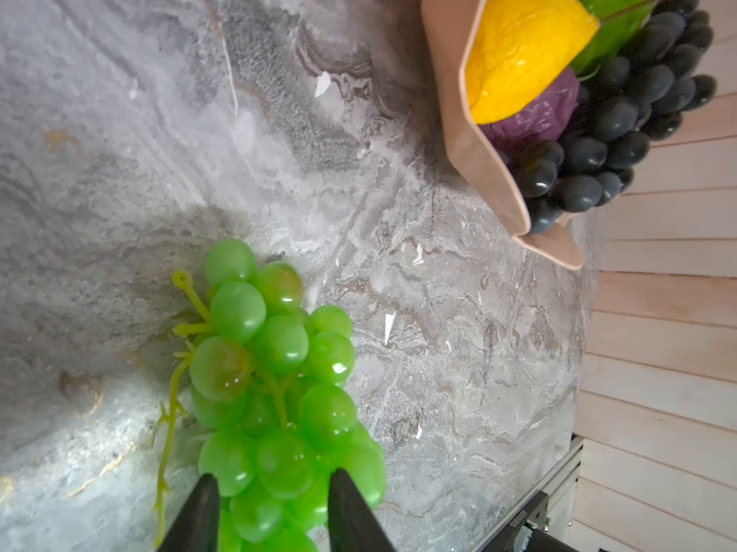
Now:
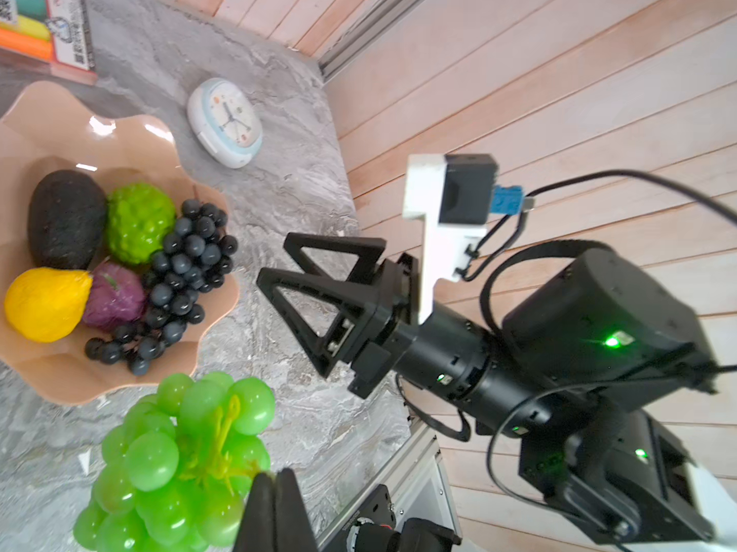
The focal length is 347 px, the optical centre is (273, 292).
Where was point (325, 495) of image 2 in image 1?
[511, 481]
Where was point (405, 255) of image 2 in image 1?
out of view
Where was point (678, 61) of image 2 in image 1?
out of view
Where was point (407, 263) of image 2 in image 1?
out of view
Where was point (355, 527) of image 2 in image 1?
[527, 529]
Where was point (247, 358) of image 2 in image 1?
[515, 284]
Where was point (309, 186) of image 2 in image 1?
hidden
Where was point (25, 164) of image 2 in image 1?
out of view
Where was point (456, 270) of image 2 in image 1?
out of view
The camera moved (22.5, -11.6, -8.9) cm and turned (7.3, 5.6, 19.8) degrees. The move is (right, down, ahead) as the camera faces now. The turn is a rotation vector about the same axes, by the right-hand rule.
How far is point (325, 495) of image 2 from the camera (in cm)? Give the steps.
In image 1: (511, 481)
Lens distortion: small, but non-square pixels can throw off triangulation
Depth by eye ≈ 49.5 cm
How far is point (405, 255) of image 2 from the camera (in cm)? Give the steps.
In image 1: out of view, so can't triangulate
Depth by eye ≈ 27.3 cm
